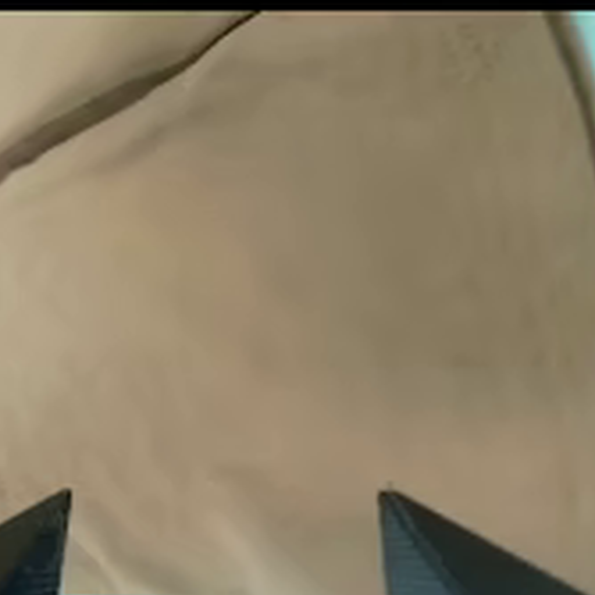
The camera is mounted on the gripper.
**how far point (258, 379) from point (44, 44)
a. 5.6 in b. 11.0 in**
a.

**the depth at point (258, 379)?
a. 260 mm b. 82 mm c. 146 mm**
a.

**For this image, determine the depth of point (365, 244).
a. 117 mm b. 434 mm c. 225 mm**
c.

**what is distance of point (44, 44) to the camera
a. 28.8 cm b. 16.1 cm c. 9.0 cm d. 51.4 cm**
a.

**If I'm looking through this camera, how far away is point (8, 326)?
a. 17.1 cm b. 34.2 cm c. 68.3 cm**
b.

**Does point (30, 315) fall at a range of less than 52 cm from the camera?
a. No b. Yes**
b.

